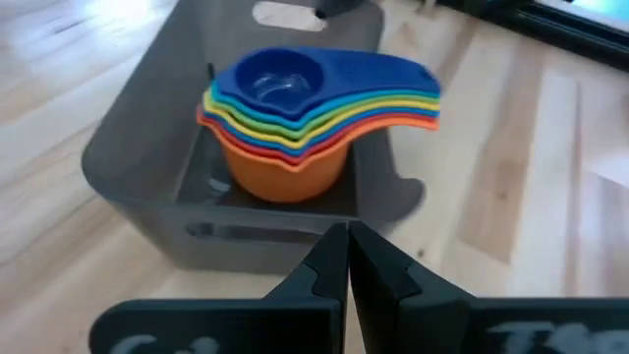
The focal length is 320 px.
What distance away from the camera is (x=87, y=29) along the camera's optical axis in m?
0.321

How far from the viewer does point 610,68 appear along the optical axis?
1.464 ft

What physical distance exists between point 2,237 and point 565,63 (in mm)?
619

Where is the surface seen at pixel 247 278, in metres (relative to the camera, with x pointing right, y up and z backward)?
(-0.041, -0.058, -0.186)

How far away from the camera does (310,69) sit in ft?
0.647

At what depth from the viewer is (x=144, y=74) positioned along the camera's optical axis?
20.4 centimetres

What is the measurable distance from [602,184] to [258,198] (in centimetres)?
30.0

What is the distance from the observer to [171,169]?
22.8 centimetres

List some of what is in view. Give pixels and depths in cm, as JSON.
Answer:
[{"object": "measuring cups", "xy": [285, 128], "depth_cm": 17.7}]

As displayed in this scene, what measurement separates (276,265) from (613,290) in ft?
0.733

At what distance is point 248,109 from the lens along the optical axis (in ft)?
0.585

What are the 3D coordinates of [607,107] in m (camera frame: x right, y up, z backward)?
(0.344, 0.085, -0.373)

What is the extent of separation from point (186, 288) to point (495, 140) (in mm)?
288

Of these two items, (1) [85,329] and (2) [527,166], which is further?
(2) [527,166]

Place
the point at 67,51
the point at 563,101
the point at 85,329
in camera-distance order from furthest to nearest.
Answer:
the point at 563,101 → the point at 67,51 → the point at 85,329

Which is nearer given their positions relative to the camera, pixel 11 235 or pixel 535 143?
pixel 11 235

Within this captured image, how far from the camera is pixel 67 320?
155 millimetres

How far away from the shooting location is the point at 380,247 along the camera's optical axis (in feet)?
0.271
